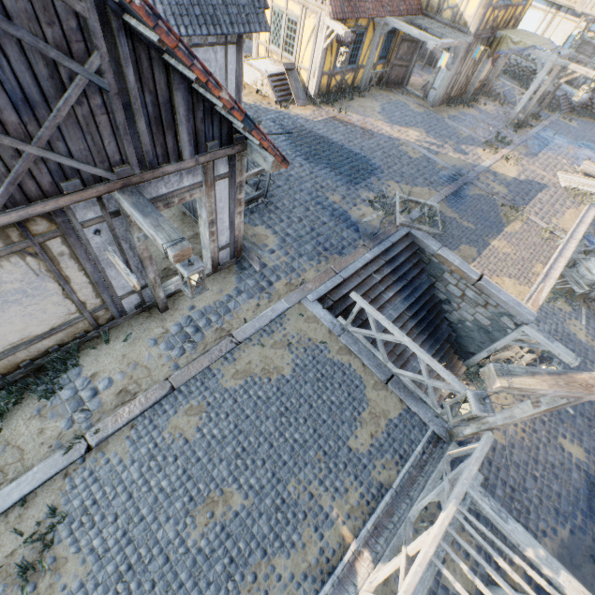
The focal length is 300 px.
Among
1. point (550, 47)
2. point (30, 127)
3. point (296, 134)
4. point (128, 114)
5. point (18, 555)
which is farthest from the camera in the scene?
point (550, 47)

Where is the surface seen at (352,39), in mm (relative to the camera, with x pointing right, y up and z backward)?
(2211, 10288, -11946)

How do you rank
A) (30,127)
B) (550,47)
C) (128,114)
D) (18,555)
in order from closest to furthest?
(30,127) → (128,114) → (18,555) → (550,47)

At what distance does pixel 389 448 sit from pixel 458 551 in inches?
188

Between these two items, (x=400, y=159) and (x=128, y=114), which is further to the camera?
(x=400, y=159)

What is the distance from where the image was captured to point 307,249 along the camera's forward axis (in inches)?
317

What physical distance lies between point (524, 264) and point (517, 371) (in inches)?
310

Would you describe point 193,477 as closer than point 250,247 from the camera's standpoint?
Yes

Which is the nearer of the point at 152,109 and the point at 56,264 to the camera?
the point at 152,109

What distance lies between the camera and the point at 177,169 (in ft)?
13.9

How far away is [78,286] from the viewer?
4760 millimetres

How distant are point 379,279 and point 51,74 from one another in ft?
24.6

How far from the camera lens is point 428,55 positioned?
18240 millimetres

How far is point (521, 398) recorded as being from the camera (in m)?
10.4

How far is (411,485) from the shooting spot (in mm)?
5178

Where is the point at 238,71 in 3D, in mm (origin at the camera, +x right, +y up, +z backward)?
(-1931, 7404, -9819)

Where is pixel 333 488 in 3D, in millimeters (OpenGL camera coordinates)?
(591, -3164, -4969)

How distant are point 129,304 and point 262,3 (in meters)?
9.09

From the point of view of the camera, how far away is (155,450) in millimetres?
4849

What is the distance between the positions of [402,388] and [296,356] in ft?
7.49

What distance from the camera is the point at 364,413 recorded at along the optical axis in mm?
5779

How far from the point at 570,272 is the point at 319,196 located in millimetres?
12451

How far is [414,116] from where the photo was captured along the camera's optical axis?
47.6 ft
